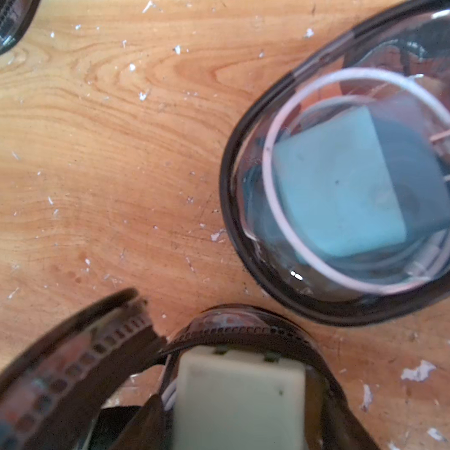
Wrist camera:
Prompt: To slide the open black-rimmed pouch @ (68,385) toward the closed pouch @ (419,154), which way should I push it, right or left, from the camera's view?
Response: right

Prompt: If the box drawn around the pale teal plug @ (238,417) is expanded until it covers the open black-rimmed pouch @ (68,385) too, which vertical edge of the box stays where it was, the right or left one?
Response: right

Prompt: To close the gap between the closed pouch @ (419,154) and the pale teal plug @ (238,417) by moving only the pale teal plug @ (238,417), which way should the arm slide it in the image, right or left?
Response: right

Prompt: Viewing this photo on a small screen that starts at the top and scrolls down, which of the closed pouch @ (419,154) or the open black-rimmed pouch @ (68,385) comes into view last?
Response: the open black-rimmed pouch

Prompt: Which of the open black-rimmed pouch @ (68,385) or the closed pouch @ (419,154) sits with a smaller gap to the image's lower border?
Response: the open black-rimmed pouch

